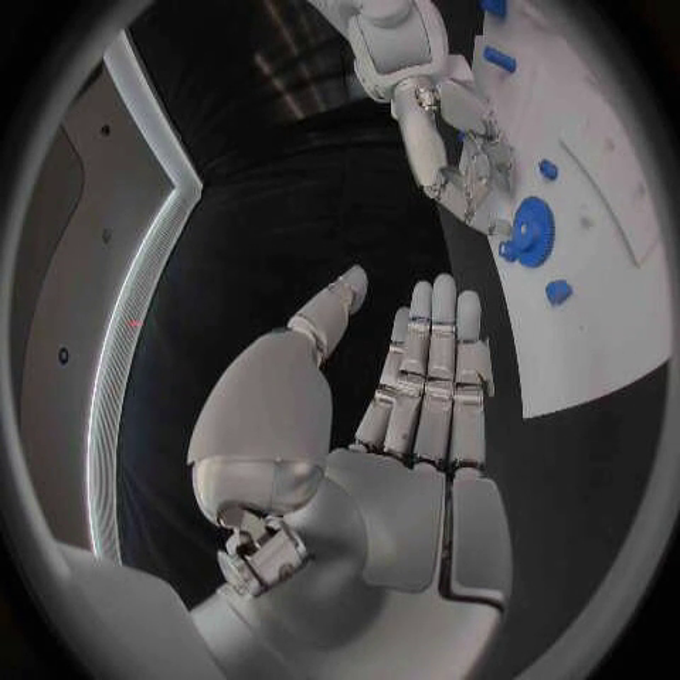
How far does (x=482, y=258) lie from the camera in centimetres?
27.2

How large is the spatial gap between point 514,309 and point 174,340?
1.229 m

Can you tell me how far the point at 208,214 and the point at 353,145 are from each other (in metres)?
1.078

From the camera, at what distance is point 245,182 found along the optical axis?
1.105 m

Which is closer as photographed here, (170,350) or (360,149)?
(170,350)

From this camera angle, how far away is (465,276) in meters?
0.349

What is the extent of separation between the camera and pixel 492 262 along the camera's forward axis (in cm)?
24.2

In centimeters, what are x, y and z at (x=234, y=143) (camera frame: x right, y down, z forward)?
(-81.8, -117.1, 101.3)

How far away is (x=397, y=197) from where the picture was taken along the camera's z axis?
85.4 cm

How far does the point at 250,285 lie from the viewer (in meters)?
0.796

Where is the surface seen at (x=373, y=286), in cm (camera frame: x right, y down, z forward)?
(11.1, -16.0, 71.7)

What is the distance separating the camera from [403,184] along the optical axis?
2.889 feet

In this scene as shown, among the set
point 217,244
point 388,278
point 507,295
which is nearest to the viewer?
point 507,295

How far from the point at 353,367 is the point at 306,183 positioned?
0.931 m

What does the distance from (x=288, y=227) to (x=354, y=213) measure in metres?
0.335

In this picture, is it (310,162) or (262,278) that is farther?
(310,162)

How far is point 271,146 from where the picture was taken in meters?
1.107
